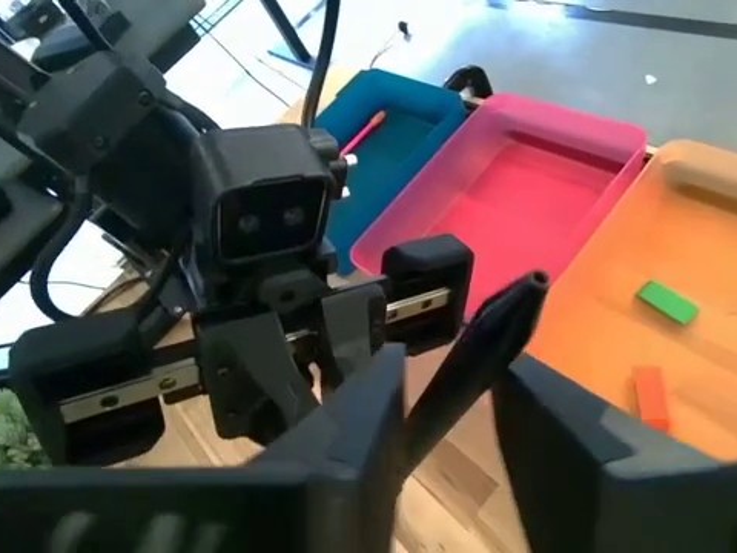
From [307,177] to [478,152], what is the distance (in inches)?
16.64

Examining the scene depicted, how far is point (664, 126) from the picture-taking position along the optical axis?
1.569 m

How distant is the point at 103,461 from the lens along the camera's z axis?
20.5 cm

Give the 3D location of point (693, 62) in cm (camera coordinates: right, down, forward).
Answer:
(114.8, -75.9, 166.5)

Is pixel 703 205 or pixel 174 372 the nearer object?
pixel 174 372

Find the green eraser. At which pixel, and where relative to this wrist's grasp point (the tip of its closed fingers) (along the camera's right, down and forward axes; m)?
(667,303), offset (0.235, 0.004, 0.294)

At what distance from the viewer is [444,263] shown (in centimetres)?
20.8

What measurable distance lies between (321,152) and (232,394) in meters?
0.106

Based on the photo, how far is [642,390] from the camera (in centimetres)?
37.7

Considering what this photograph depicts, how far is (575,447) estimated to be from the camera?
64 mm

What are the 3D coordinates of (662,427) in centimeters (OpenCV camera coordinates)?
(22.2, 11.4, 35.8)

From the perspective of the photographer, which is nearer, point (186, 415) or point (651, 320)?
point (651, 320)

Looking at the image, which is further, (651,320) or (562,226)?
(562,226)

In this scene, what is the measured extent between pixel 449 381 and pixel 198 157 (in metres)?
0.143

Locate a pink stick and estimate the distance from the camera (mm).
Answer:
[364, 132], 711 mm

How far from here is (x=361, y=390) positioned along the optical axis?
0.263ft

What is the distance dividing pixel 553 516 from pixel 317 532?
4.9cm

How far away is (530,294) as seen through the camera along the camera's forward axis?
82 mm

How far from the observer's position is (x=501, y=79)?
205.9cm
